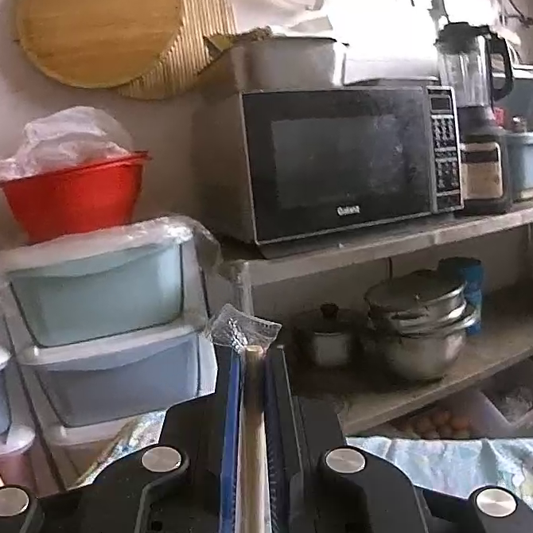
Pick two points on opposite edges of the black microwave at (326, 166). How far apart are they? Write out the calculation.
Physical size ≈ 25.4 cm
Edge pixels: (322, 89), (330, 232)
Size in pixels = √((330 - 322)² + (232 - 89)²) = 143 px
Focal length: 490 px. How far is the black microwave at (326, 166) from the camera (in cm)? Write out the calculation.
Depth = focal length · physical size / size in pixels = 490 · 25.4 / 143 = 87.0 cm
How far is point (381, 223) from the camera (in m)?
0.898
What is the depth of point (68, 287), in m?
0.743
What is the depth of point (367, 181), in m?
0.880
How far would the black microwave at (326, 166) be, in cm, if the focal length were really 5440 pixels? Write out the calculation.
Depth = focal length · physical size / size in pixels = 5440 · 25.4 / 143 = 966.3 cm
